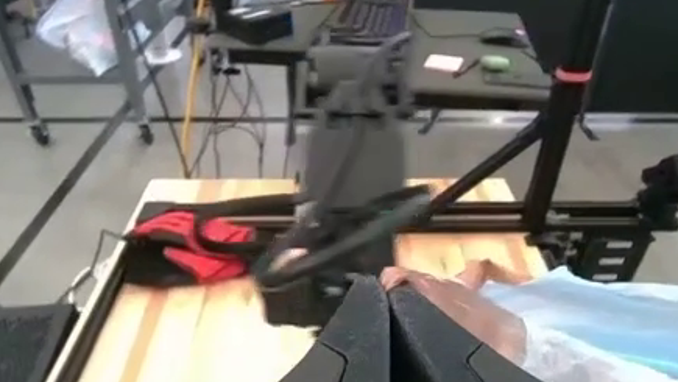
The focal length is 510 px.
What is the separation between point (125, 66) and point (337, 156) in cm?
264.3

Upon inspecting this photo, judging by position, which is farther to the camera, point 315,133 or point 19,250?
point 19,250

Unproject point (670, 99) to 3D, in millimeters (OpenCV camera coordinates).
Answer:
(1823, -503, 2751)

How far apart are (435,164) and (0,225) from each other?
204.3 cm

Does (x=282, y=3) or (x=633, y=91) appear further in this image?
(x=633, y=91)

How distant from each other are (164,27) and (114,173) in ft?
3.625

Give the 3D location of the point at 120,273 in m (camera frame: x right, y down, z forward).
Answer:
(-0.361, 0.138, 0.834)

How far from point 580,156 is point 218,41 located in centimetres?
207.6

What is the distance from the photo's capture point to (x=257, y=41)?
1.140m

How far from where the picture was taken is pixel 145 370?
2.297 feet

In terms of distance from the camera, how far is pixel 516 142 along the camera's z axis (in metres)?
0.833

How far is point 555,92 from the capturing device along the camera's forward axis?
776mm

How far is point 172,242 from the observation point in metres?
0.828

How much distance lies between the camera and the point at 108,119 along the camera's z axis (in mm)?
3103

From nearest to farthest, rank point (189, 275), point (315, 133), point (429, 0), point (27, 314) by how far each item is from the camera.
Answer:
point (315, 133)
point (189, 275)
point (27, 314)
point (429, 0)

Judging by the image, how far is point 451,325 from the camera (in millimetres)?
79

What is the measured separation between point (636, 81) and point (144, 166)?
8.713 ft

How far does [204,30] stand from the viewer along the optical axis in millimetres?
1212

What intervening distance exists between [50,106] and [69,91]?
217 mm

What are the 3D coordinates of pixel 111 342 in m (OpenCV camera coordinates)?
(-0.337, 0.224, 0.739)

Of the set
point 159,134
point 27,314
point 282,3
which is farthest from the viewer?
point 159,134

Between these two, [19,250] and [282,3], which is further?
[19,250]

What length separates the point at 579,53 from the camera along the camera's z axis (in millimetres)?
732
